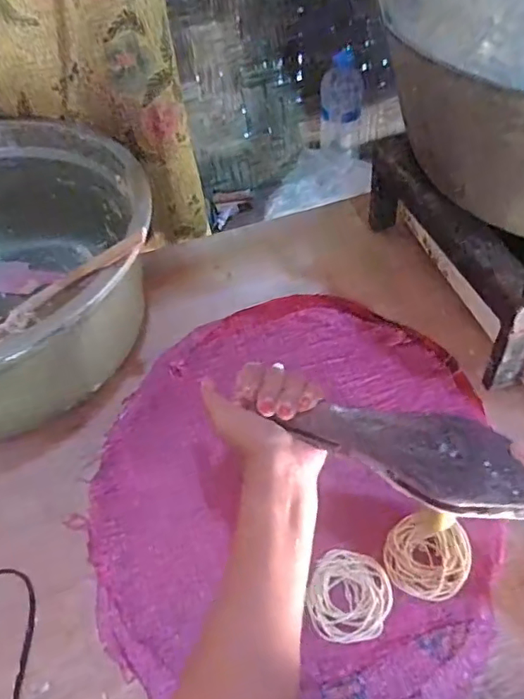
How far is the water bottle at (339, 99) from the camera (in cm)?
89.3
